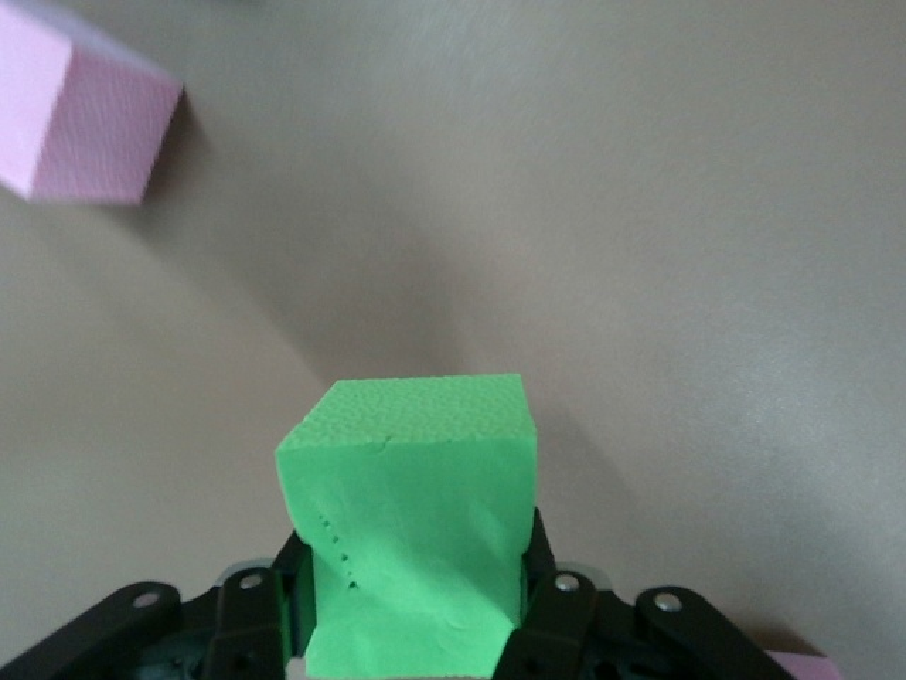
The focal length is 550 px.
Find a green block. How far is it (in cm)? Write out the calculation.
Location: (406, 473)
Endpoints: (296, 528), (531, 525)
Size in pixels = √((531 − 296)² + (528 − 525)²) = 235 px
Physical size ≈ 5.5 cm
Distance = focal length × physical size ÷ size in pixels = 550 × 5.5 ÷ 235 = 12.9 cm
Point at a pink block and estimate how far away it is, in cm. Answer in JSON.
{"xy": [87, 105], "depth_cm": 20.9}
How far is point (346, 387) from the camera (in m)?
0.17
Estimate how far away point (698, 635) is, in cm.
9.7
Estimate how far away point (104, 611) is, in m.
0.10
